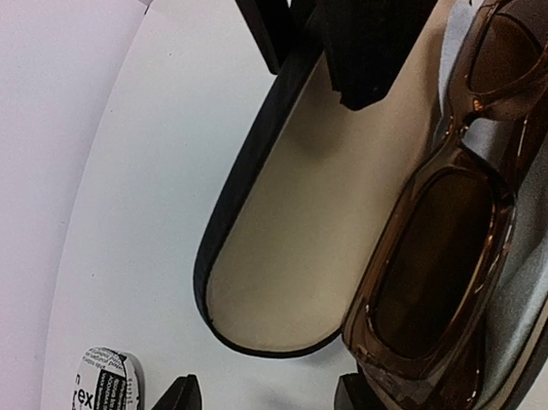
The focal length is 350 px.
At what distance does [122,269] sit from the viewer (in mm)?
284

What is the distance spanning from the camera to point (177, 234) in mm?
234

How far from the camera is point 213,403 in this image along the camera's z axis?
15.9 cm

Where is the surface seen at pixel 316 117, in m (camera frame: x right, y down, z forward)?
(0.010, -0.021, 0.081)

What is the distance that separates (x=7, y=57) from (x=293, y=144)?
0.659 metres

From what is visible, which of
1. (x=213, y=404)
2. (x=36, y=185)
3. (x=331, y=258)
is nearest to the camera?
(x=331, y=258)

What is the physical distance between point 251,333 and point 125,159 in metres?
0.327

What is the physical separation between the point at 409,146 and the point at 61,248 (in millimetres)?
566

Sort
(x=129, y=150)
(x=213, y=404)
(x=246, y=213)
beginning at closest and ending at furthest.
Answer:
(x=246, y=213)
(x=213, y=404)
(x=129, y=150)

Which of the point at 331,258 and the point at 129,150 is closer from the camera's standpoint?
the point at 331,258

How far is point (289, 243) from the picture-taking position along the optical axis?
90mm

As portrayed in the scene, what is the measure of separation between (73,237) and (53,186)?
0.128m

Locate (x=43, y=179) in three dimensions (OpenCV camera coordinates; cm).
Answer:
(-38.2, -4.5, 49.5)

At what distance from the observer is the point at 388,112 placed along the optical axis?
9.4 centimetres

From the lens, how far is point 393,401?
83 mm

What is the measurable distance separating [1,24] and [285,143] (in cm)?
70.1

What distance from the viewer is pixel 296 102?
0.249 ft

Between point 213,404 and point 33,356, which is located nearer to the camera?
point 213,404

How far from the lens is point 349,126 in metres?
0.088

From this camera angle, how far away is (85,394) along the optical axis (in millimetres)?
191

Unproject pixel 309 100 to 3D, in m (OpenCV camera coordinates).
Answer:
(0.008, -0.024, 0.078)

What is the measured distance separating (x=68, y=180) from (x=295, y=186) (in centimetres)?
57.0

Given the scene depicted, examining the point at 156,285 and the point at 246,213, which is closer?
the point at 246,213
